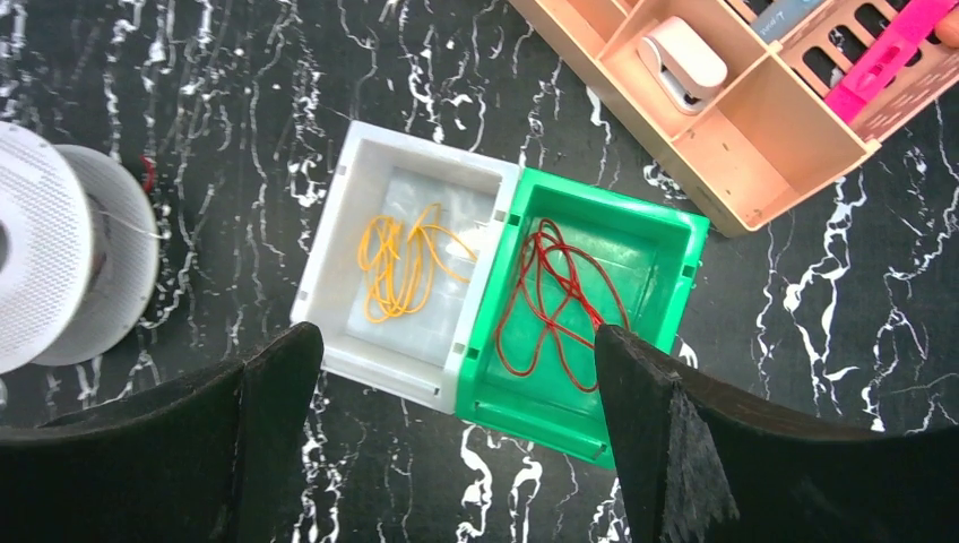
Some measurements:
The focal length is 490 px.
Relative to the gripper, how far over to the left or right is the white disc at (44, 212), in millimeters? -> Left by 321 mm
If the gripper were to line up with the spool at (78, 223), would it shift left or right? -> Left
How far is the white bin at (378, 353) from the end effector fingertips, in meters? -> Around 0.247 m
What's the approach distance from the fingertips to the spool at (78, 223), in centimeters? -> Around 18.6 cm
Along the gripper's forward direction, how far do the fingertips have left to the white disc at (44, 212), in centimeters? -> Around 19.6 cm
